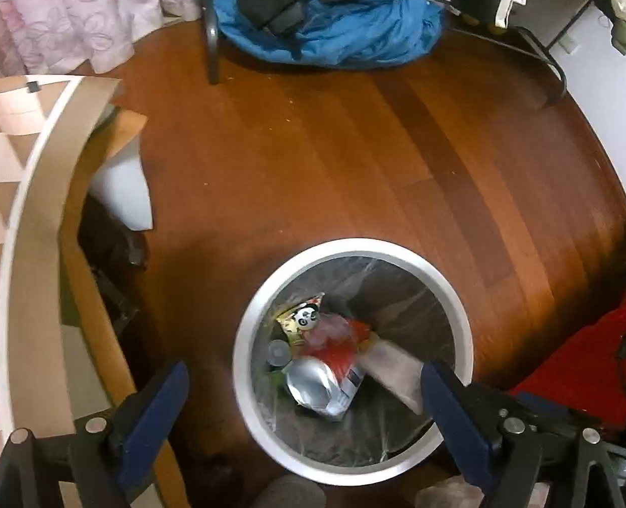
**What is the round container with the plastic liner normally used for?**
It is normally used for collecting rubbish.

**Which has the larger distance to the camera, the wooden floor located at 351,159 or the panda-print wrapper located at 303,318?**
the wooden floor

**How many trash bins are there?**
There is one trash bin.

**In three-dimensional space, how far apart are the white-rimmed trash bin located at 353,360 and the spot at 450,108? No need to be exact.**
0.77 meters

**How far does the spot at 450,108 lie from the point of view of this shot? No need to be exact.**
0.78 meters

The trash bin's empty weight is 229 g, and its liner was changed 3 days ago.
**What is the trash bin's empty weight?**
The trash bin's empty weight is 229 g.

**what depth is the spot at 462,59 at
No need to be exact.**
0.88 meters

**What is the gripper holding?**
Nothing visible

